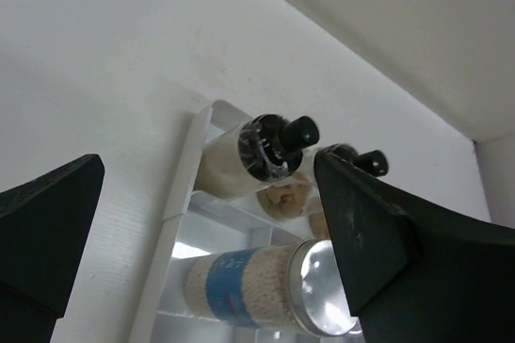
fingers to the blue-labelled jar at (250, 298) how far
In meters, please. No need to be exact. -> 0.15
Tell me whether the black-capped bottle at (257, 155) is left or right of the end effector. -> right
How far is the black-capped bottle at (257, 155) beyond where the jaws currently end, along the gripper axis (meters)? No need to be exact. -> 0.09
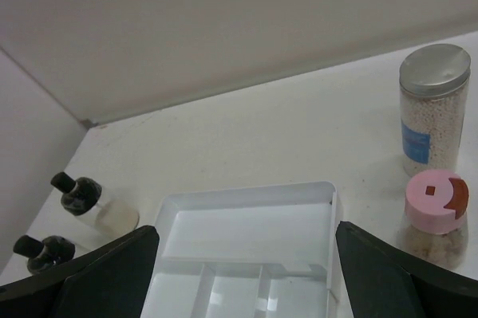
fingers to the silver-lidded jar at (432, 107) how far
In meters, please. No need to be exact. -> 0.24
